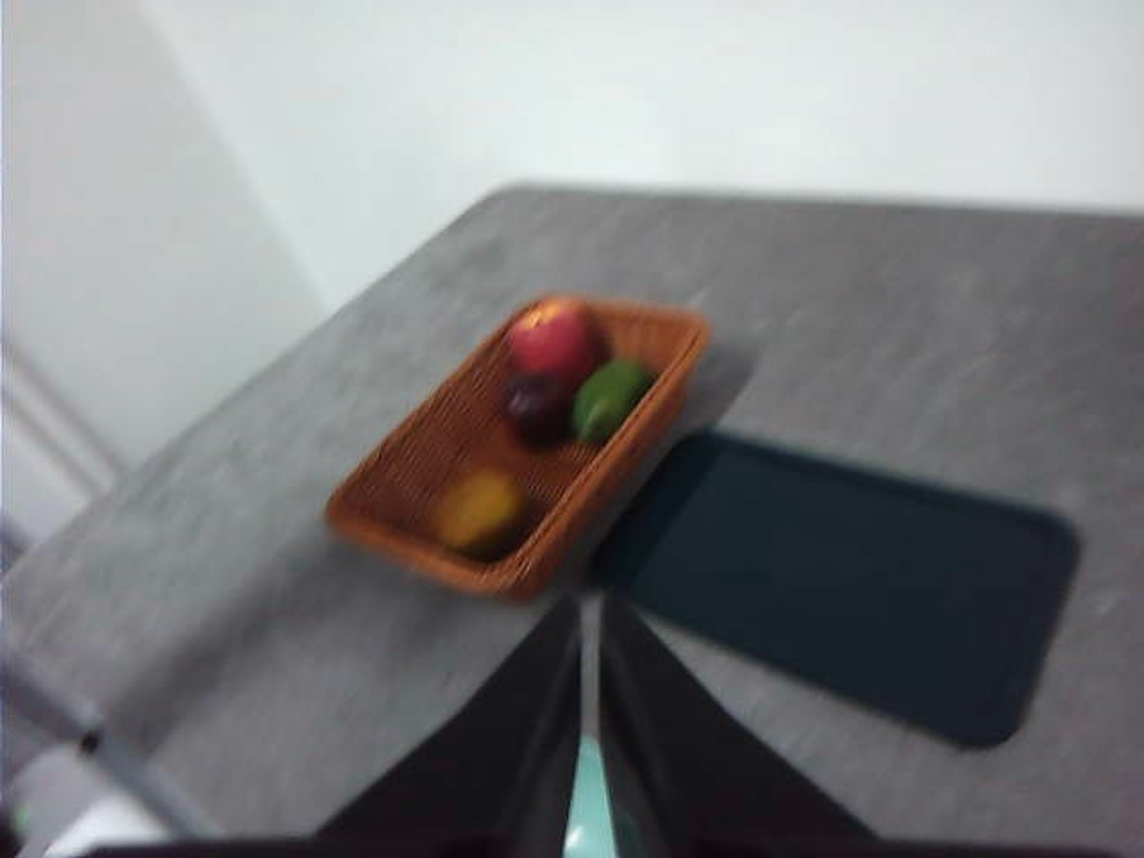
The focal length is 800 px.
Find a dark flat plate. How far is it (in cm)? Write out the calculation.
Pixel: (841, 580)
Edge pixels: (642, 494), (1049, 646)
Apparent span = √((1049 − 642)² + (646 − 494)²) = 434 px
Real span ≈ 26.6 cm
Depth = focal length × real span ÷ apparent span = 800 × 26.6 ÷ 434 = 49.0 cm
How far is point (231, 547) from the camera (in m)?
0.678
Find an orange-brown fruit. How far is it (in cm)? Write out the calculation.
Pixel: (479, 510)
Edge pixels: (443, 497), (519, 529)
Apparent span = √((519 − 443)² + (529 − 497)²) = 82 px
Real span ≈ 5.9 cm
Depth = focal length × real span ÷ apparent span = 800 × 5.9 ÷ 82 = 57.6 cm
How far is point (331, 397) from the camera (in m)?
0.810
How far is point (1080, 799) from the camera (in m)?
0.374
